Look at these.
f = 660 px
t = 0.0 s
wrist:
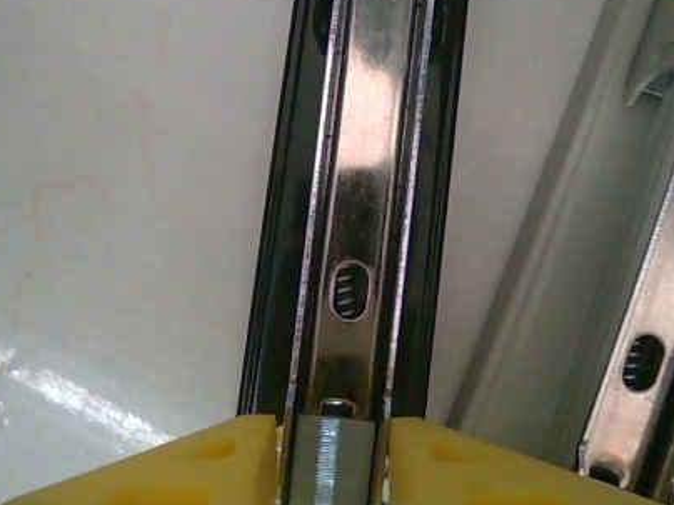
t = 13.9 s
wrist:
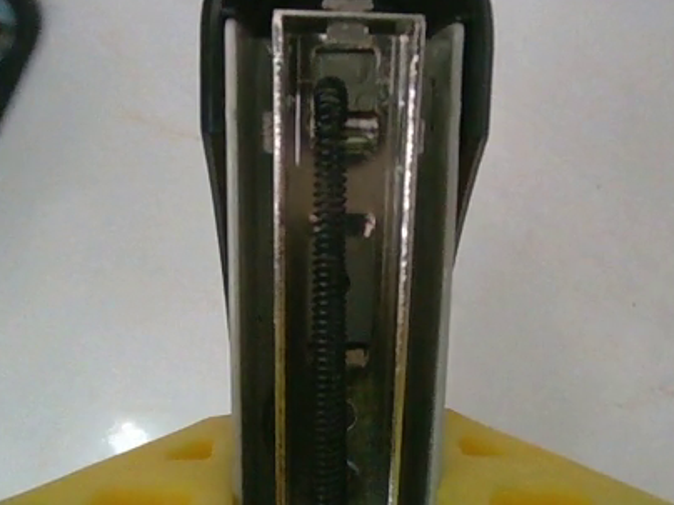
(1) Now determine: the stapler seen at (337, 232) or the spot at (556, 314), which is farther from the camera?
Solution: The farther one is the spot at (556, 314).
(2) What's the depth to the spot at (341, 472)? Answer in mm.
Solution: Roughly 67 mm.
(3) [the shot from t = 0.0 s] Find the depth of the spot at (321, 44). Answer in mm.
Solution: 107 mm or so.
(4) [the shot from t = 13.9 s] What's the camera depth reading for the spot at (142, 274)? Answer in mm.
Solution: Maybe 212 mm.
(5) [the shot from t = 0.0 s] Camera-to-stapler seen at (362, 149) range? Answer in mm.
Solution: It's about 101 mm away.
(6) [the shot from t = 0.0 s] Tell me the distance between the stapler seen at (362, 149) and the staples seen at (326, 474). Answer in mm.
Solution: That's roughly 49 mm.
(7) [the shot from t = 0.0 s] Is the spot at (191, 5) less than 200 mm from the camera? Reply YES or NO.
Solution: YES
